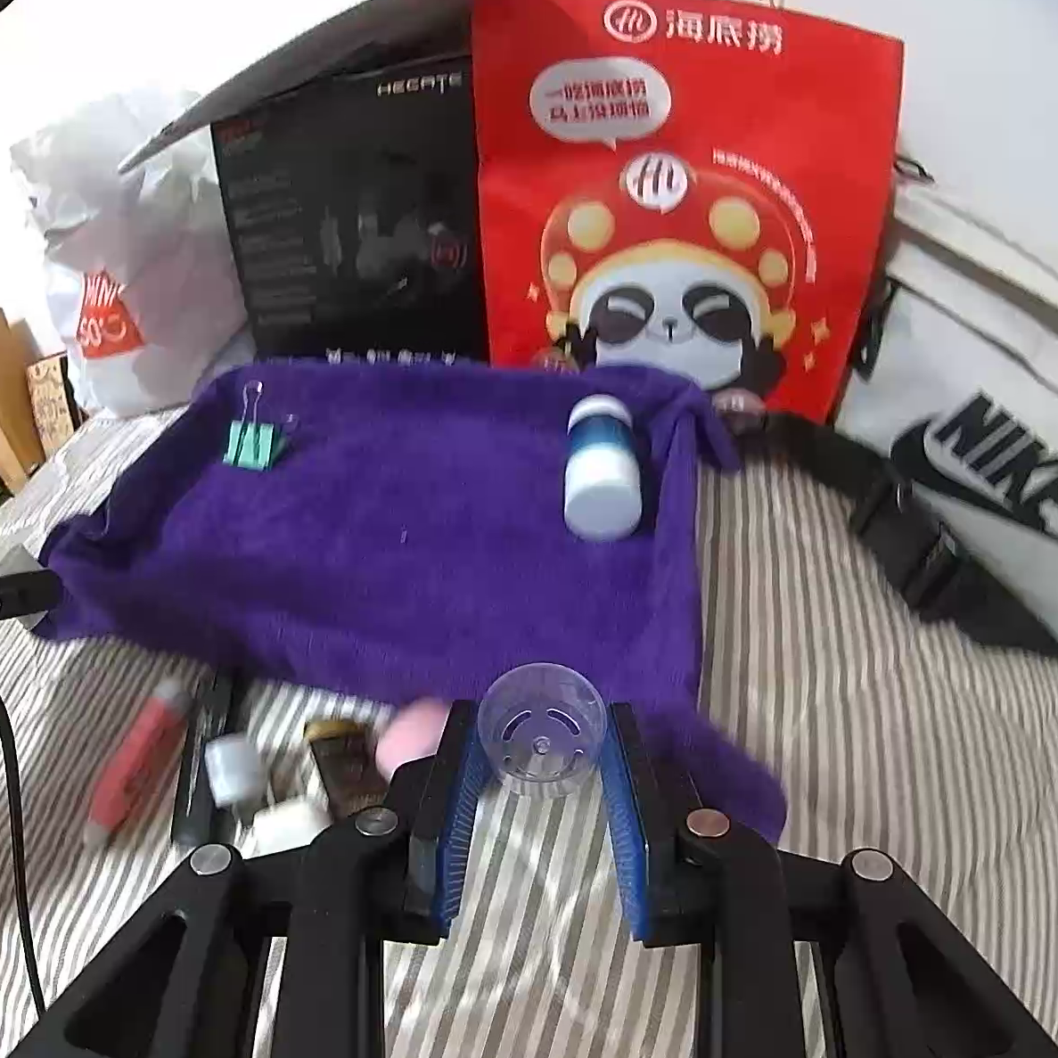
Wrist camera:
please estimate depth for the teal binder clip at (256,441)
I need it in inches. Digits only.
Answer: 12.0
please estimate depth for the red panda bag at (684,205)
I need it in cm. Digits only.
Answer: 23.6
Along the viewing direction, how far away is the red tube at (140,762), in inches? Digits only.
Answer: 6.9
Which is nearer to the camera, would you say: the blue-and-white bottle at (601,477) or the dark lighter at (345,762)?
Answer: dark lighter
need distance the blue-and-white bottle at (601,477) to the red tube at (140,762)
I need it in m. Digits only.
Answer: 0.240
